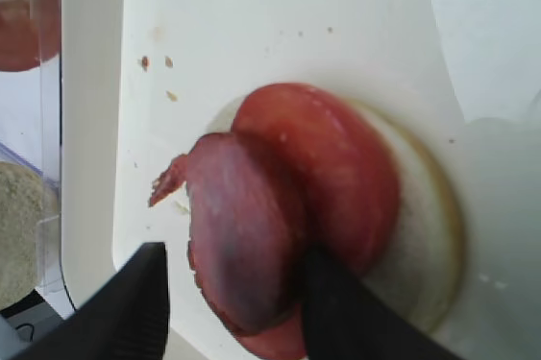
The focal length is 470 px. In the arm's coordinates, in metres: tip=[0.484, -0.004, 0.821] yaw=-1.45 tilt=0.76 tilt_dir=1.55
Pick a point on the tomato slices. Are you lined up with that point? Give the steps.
Tomato slices: pixel (344, 176)
Going straight down, the gripper lands at: (242, 276)
Gap right in the picture ≈ 0.015 m
Gap up in the picture ≈ 0.025 m
Picture right, in the arm's axes = (cos(yaw), sin(yaw)) = (cos(-1.45), sin(-1.45)) = (0.121, -0.993)
Picture up, in the arm's axes = (-sin(yaw), cos(yaw)) = (0.993, 0.121)
Move = gap right × picture right + gap up × picture up = 0.015 × (0.121, -0.993) + 0.025 × (0.993, 0.121) = (0.027, -0.012) m
Goal = tip + move = (0.484, -0.004) + (0.027, -0.012) = (0.511, -0.016) m
Distance to move = √(0.027² + (-0.012)²) = 0.030 m
Lined up (within 0.02 m)? 0.030 ≥ 0.02, so no
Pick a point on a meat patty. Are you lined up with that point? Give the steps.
Meat patty: pixel (239, 233)
Going straight down, the gripper lands at: (242, 276)
Gap right in the picture ≈ -0.002 m
Gap up in the picture ≈ 0.011 m
Picture right, in the arm's axes = (cos(yaw), sin(yaw)) = (cos(-1.45), sin(-1.45)) = (0.121, -0.993)
Picture up, in the arm's axes = (-sin(yaw), cos(yaw)) = (0.993, 0.121)
Move = gap right × picture right + gap up × picture up = -0.002 × (0.121, -0.993) + 0.011 × (0.993, 0.121) = (0.011, 0.003) m
Goal = tip + move = (0.484, -0.004) + (0.011, 0.003) = (0.495, -0.001) m
Distance to move = √(0.011² + 0.003²) = 0.011 m
Lined up (within 0.02 m)? 0.011 < 0.02, so yes
